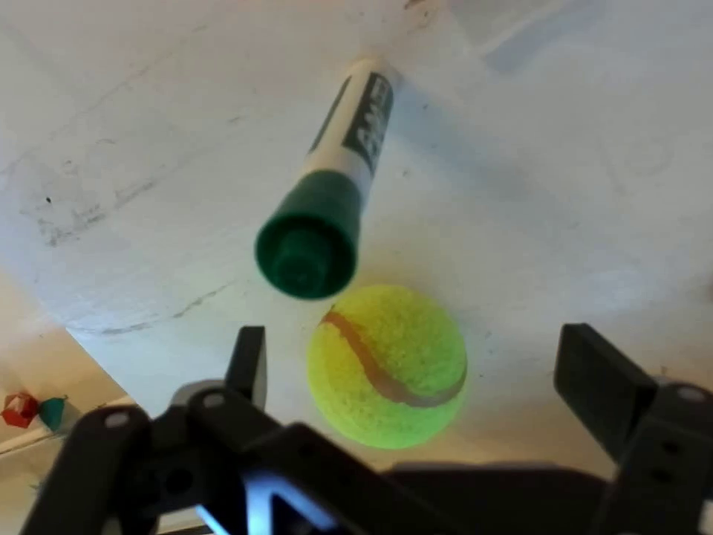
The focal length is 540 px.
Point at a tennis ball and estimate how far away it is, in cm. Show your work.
Location: (386, 355)
Endpoints: (386, 285), (386, 448)
Apparent span = 448 - 285 = 163 px
True span: about 5.9 cm
Distance from the camera = focal length * true span / apparent span = 540 * 5.9 / 163 = 19.5 cm
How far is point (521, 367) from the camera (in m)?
0.239
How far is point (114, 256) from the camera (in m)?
0.245
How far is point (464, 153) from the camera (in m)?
0.191
